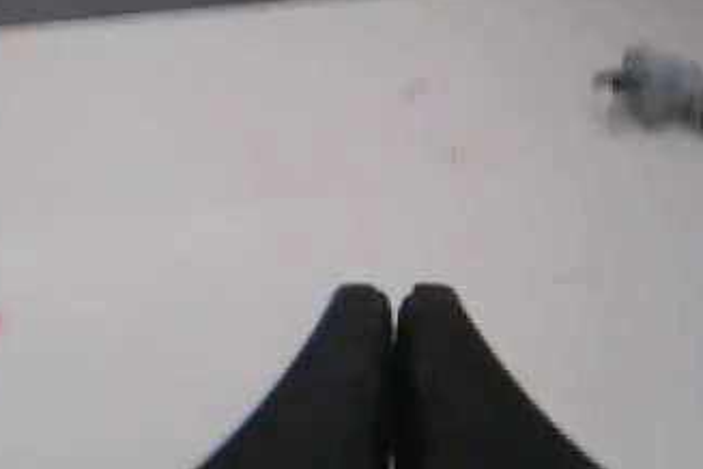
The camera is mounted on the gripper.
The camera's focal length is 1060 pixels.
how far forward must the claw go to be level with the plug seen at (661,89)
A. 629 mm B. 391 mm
B
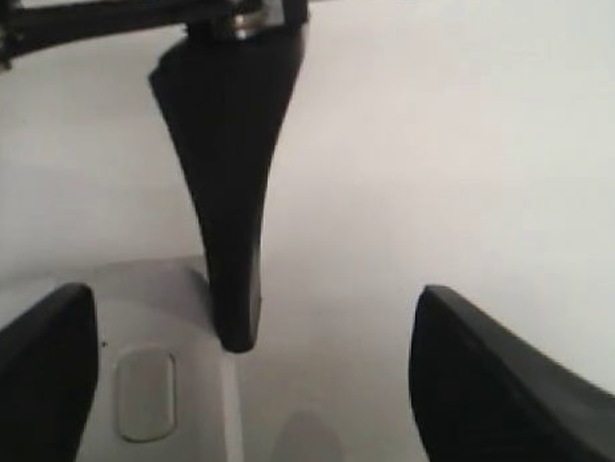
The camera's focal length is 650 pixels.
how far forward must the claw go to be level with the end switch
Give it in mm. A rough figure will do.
12 mm
